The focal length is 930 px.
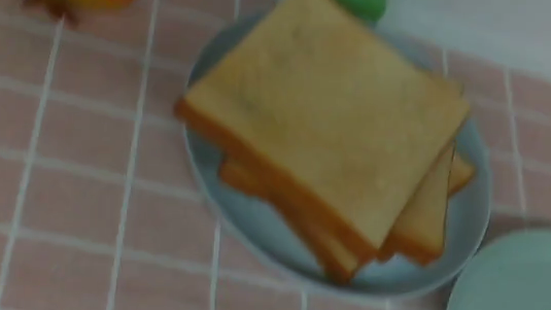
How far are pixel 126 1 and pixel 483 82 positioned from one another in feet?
0.860

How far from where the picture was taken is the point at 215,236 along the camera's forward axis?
46.6 centimetres

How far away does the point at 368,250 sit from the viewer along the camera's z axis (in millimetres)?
438

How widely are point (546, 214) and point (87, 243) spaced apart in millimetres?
300

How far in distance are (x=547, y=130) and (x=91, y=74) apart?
1.036ft

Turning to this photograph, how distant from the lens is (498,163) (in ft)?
1.937

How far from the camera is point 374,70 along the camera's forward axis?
49.8 centimetres

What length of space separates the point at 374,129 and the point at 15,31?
19.1 centimetres

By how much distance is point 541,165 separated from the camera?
0.608 metres

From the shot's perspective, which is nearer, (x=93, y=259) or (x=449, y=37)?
(x=93, y=259)

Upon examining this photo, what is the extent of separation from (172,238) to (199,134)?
0.053 m

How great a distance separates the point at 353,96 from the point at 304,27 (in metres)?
0.046

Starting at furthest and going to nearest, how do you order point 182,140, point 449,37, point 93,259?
1. point 449,37
2. point 182,140
3. point 93,259

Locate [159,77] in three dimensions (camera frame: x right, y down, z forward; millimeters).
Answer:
(-63, -42, 503)

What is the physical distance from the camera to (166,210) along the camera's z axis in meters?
0.461

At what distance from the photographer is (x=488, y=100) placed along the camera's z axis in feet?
2.032

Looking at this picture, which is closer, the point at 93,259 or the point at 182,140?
the point at 93,259

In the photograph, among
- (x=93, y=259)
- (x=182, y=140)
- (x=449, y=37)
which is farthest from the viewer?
(x=449, y=37)

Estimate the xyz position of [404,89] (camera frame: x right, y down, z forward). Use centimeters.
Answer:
(6.9, -3.6, 49.9)

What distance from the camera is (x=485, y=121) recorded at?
0.606 meters

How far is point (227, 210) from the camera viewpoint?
1.523ft

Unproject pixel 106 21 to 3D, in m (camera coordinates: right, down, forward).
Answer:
(-0.092, -0.073, 0.509)
